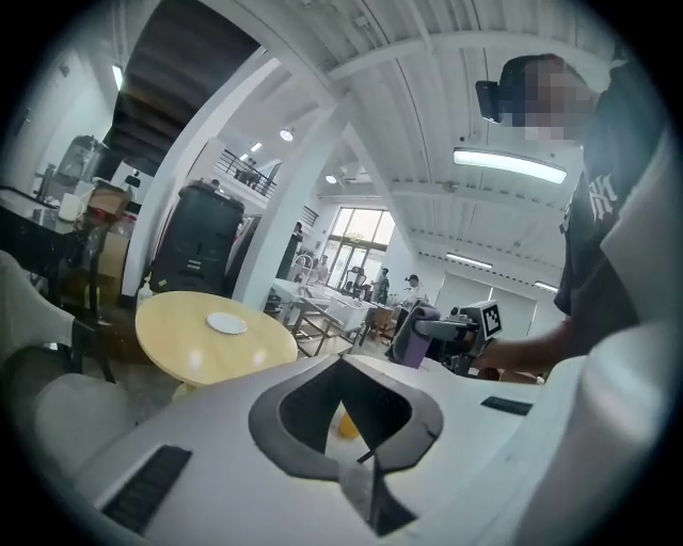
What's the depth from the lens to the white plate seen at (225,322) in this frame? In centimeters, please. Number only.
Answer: 51
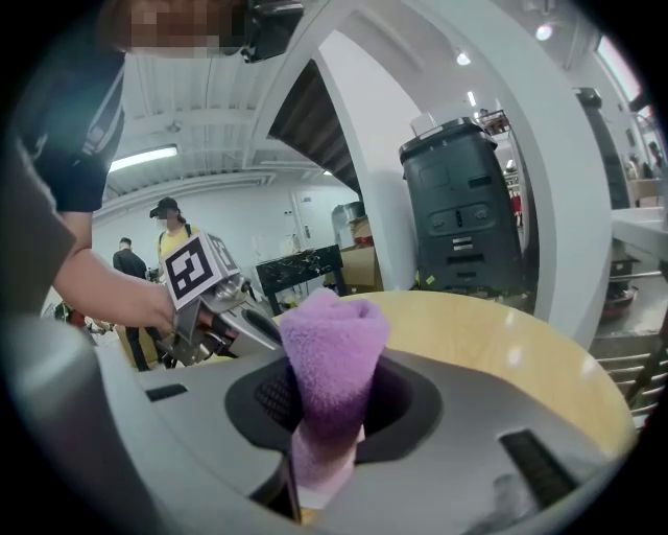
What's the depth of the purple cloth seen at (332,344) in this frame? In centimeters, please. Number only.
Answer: 7
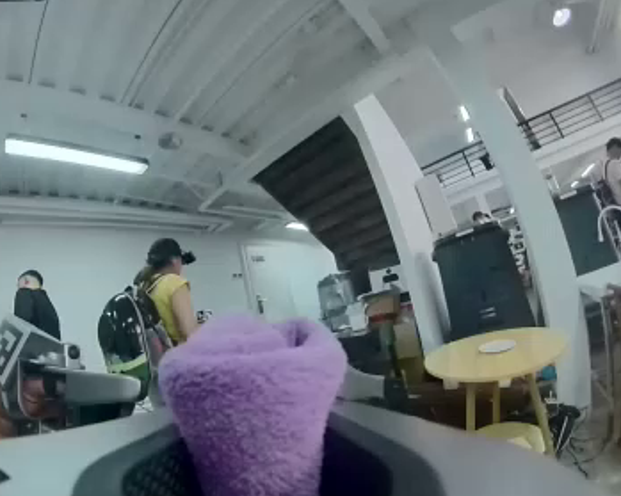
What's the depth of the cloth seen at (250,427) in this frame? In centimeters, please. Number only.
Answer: 7
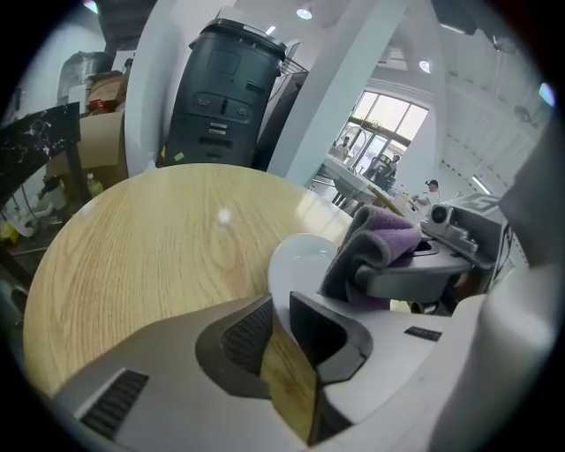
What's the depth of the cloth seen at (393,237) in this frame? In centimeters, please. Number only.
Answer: 6
